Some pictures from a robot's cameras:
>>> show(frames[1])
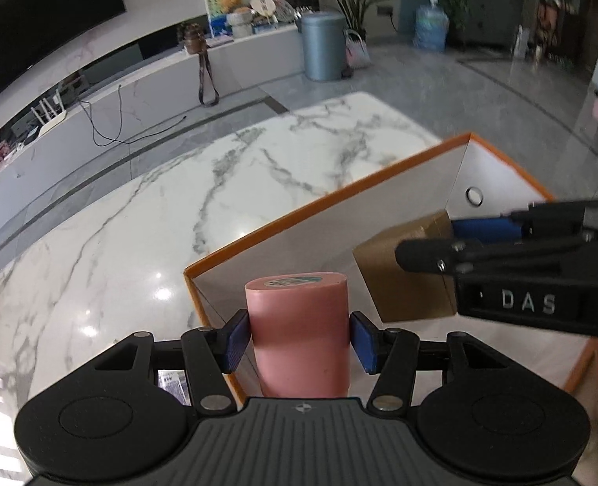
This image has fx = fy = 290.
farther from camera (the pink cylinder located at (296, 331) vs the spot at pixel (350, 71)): The spot at pixel (350, 71)
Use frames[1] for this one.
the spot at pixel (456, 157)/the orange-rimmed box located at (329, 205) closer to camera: The orange-rimmed box located at (329, 205)
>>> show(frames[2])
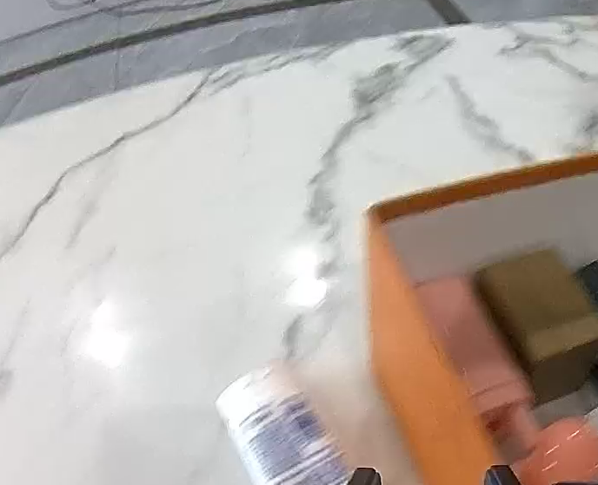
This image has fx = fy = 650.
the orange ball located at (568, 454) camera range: 20.0 cm
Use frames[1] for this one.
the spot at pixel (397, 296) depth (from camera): 18.1 cm
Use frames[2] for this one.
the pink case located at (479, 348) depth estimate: 28.9 cm
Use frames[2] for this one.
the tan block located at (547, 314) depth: 29.1 cm
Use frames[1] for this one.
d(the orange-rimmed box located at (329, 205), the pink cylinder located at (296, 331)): 11.4 cm
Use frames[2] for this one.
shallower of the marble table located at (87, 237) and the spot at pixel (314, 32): The marble table located at (87, 237)
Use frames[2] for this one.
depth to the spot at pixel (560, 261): 31.1 cm
